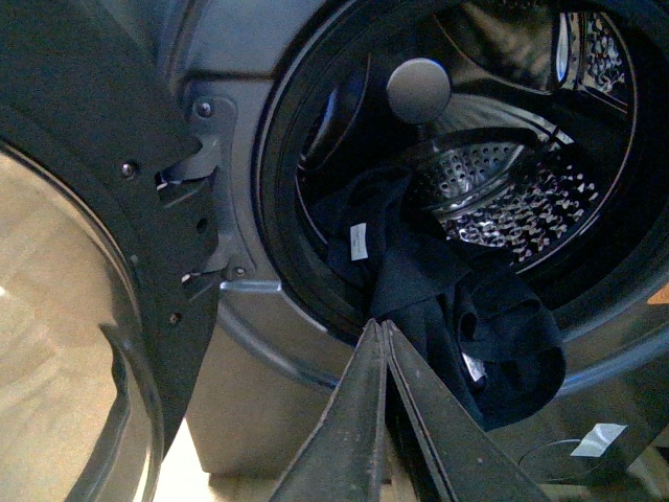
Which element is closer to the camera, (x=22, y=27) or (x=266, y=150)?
(x=22, y=27)

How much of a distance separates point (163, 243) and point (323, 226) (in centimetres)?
23.8

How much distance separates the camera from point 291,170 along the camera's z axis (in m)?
0.327

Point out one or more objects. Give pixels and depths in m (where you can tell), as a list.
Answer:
- open door (73, 314)
- hanging clothes (492, 334): 0.428 m
- small white tag (359, 242): 0.470 m

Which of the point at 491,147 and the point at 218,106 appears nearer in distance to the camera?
the point at 218,106

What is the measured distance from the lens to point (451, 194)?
818mm

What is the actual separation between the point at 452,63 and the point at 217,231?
534mm

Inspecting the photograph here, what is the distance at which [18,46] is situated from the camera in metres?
0.172

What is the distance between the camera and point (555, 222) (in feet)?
2.163

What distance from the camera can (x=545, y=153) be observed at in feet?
2.413

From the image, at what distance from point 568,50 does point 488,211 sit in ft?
0.953

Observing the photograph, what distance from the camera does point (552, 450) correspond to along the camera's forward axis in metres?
0.555

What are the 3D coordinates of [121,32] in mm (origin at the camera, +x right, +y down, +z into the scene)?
(-109, -115, 213)

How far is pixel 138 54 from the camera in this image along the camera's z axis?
0.224 metres

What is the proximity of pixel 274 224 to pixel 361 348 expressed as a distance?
0.279 meters

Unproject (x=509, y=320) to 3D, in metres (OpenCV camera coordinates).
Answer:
(0.181, 0.065, 0.429)

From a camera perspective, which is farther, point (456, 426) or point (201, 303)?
point (201, 303)

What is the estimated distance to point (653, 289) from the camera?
1.294 feet
